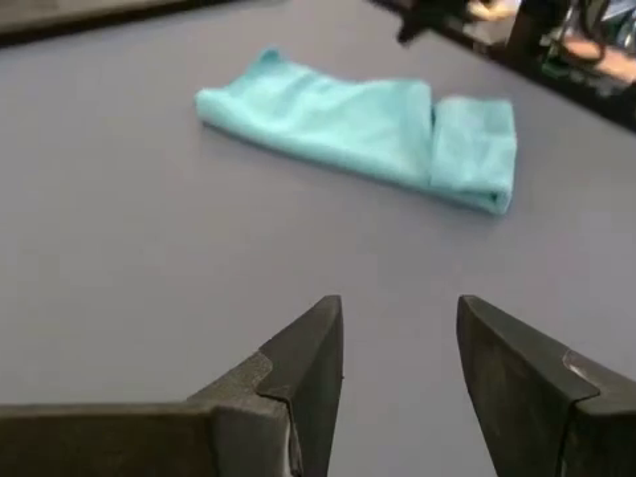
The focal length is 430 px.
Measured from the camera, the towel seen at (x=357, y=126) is 43 centimetres away.
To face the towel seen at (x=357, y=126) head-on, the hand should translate 1 centimetre left and 2 centimetres up.
